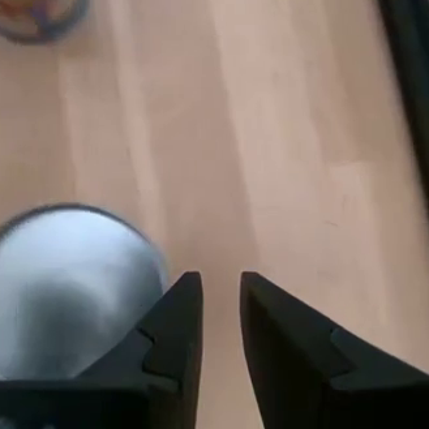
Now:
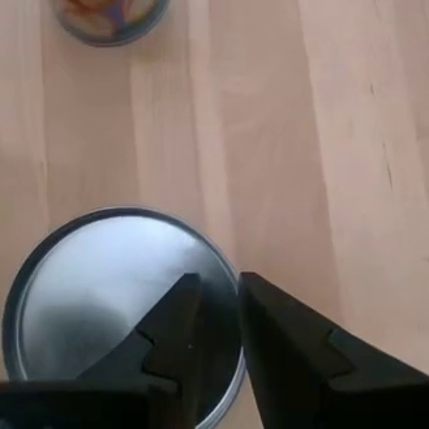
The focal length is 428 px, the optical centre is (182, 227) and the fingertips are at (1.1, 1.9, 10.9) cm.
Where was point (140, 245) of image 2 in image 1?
[81, 238]
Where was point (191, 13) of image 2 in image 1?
[112, 11]
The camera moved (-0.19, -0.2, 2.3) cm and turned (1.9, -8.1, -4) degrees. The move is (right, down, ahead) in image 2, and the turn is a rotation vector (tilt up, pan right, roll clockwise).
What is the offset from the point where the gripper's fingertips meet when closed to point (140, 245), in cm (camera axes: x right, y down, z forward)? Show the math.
Same point in image 1: (81, 238)
Lens distortion: small
Corrected for the turn = (81, 238) rotated by (-1.9, 8.1, 4) degrees = (142, 247)
Shift in x = 142 - 140 = 2 px, too small to triangulate
Depth by eye: about 11.8 cm
Right of the camera = (x - centre x) * depth / focal length = (140 - 182) * 11.8 / 428 = -1.2 cm
Down from the camera = (y - centre y) * depth / focal length = (245 - 227) * 11.8 / 428 = 0.5 cm
From the fingertips = (right, down, depth) - fingertips = (-1.2, 0.5, 11.8) - (1.1, 1.9, 10.9) = (-2.3, -1.4, 0.9) cm
Between the fingers? maybe
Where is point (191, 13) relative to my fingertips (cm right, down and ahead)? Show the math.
Same point in image 1: (112, 11)
Lens distortion: small
Corrected for the turn = (112, 11) rotated by (-1.9, 8.1, 4) degrees = (188, 29)
Shift in y = 29 - 13 = 16 px
Pixels from centre = 29 - 227 = -198 px
Depth = (focal length * move down - pixels from centre * move ahead) / shift = (428 * (-0.2) - (-198) * 2.3) / 16 = (-85.6 - (-455.4)) / 16 = 369.8 / 16 = 23.1 cm
Right of the camera = (x - centre x) * depth / focal length = (191 - 182) * 23.1 / 428 = 0.5 cm
Down from the camera = (y - centre y) * depth / focal length = (13 - 227) * 23.1 / 428 = -11.6 cm
From the fingertips = (right, down, depth) - fingertips = (0.5, -11.6, 23.1) - (1.1, 1.9, 10.9) = (-0.6, -13.5, 12.2) cm
Between the fingers? no
